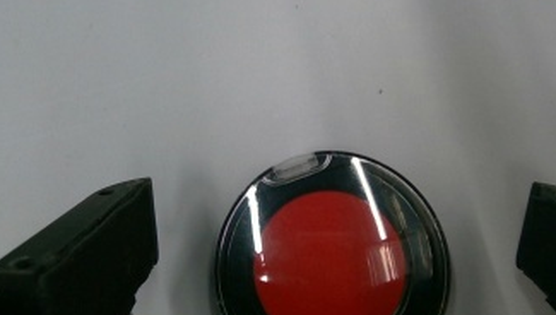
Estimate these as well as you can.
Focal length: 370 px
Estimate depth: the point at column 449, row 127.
0.114 metres
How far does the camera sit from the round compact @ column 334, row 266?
0.098 metres
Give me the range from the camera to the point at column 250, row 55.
0.124 metres
